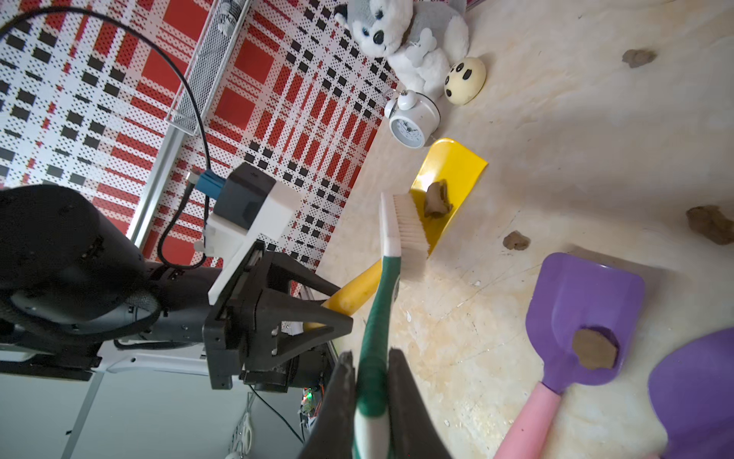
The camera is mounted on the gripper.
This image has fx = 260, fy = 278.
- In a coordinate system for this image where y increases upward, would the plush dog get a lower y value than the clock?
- no
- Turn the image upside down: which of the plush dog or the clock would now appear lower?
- the plush dog
